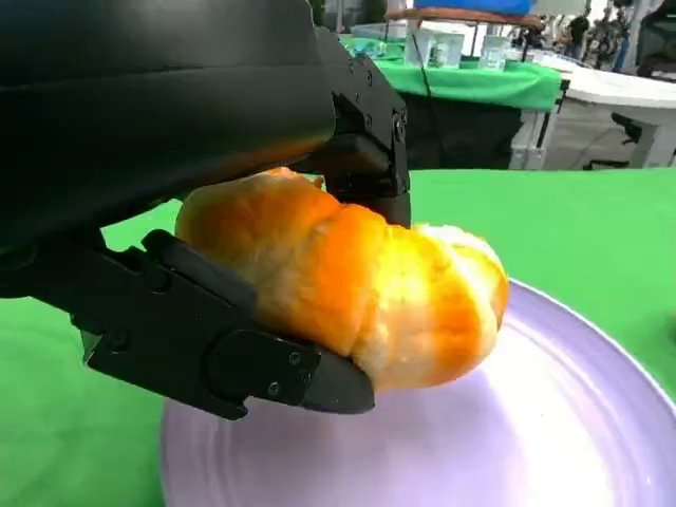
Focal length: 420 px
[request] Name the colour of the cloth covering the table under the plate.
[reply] The cloth is bright green.
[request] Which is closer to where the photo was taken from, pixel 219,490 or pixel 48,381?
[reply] pixel 219,490
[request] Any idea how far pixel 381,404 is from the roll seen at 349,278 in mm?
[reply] 96 mm
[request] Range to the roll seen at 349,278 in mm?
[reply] 115 mm
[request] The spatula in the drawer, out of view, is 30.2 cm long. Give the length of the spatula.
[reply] 30.2 cm.
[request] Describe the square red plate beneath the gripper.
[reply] The plate beneath the gripper is actually round and pale purple, not square and red.
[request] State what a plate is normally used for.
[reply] Holding or serving food.
